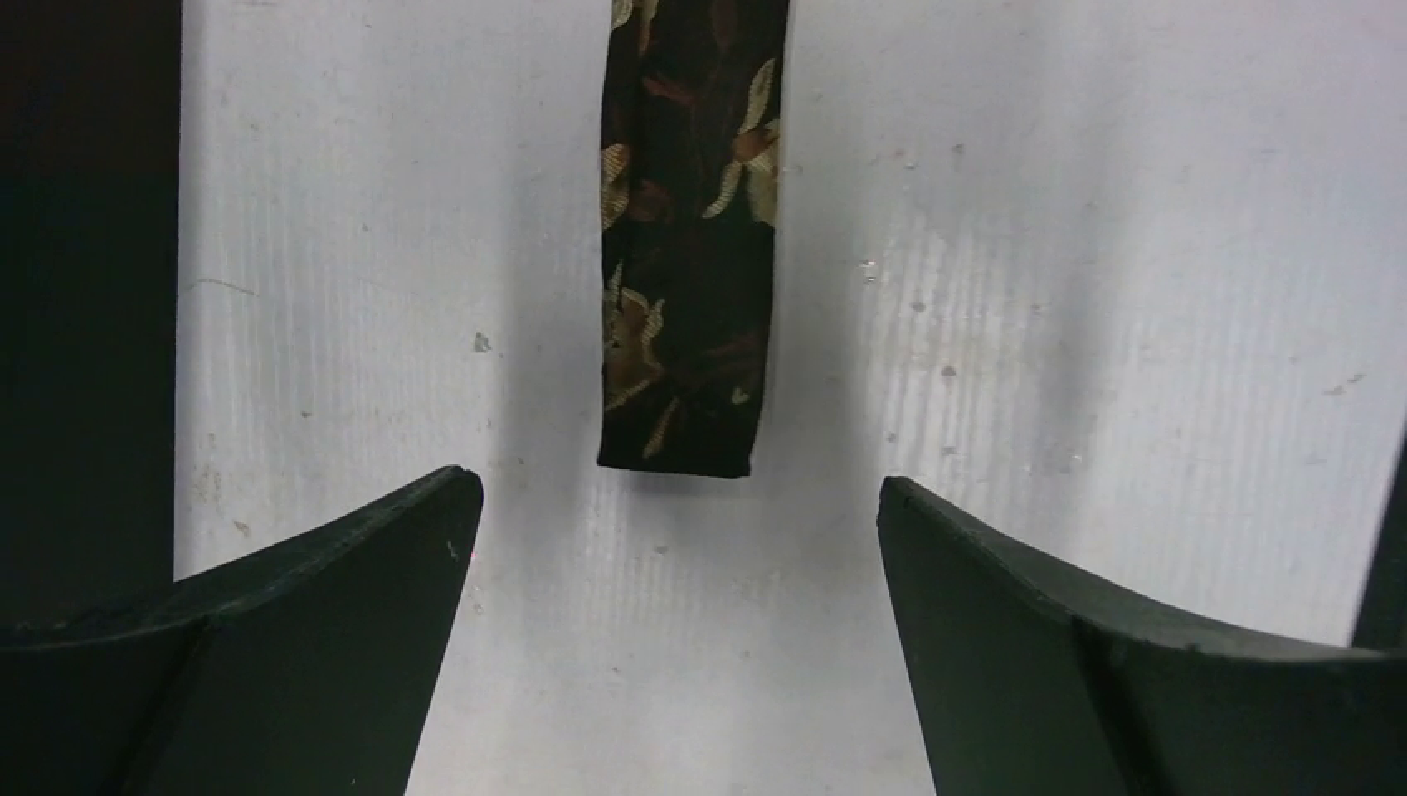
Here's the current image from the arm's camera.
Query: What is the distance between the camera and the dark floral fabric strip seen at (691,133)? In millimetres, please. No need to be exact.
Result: 151
